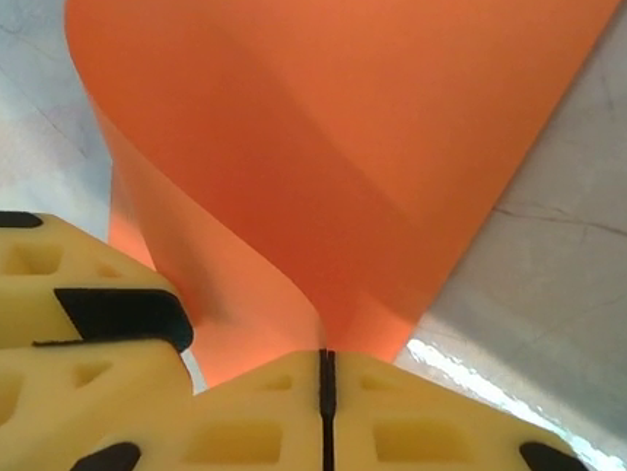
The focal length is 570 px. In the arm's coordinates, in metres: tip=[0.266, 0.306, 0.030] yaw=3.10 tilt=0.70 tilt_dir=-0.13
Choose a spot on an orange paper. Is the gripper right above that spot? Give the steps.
Orange paper: at (334, 18)
Spot straight below the gripper: (393, 325)
Error right in the picture ≈ -0.013 m
Error up in the picture ≈ 0.054 m
Picture right, in the arm's axes = (cos(yaw), sin(yaw)) = (cos(3.10), sin(3.10)) = (-0.999, 0.042)
Picture up, in the arm's axes = (-sin(yaw), cos(yaw)) = (-0.042, -0.999)
Move = error right * picture right + error up * picture up = -0.013 * (-0.999, 0.042) + 0.054 * (-0.042, -0.999) = (0.011, -0.054) m
Goal = tip + move = (0.266, 0.306) + (0.011, -0.054) = (0.277, 0.252) m
Length of the move = sqrt(0.011^2 + (-0.054)^2) = 0.055 m
Lined up (within 0.02 m)? 0.055 >= 0.02, so no
